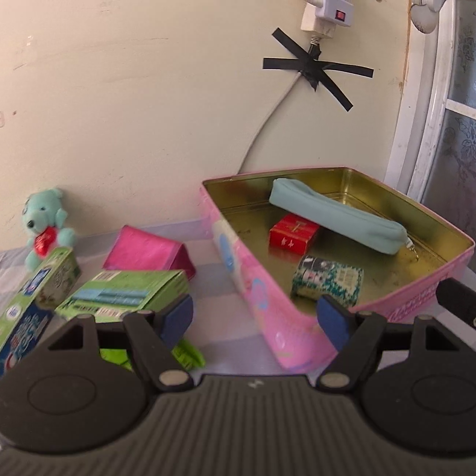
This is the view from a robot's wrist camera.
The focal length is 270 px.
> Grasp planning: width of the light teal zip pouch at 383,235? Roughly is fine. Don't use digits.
forty-two millimetres
